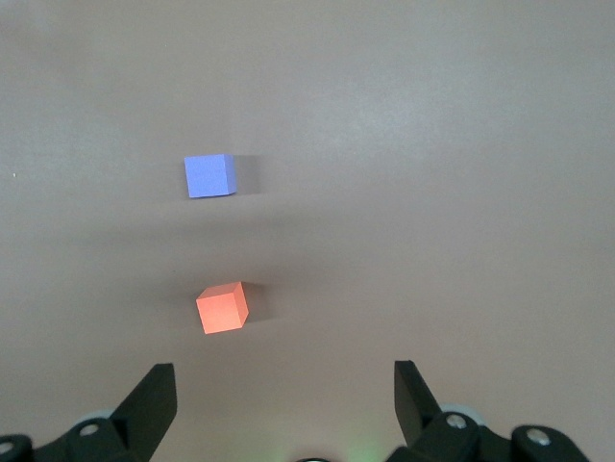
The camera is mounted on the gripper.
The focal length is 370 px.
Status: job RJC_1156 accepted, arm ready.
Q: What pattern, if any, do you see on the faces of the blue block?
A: None, they're plain
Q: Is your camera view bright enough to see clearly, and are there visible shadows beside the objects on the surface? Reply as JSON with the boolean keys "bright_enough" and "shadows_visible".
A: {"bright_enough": true, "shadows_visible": true}
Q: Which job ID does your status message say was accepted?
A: RJC_1156
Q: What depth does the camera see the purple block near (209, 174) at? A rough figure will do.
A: roughly 542mm
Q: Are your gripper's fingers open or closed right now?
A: My gripper's fingers are open, with a wide gap between them.
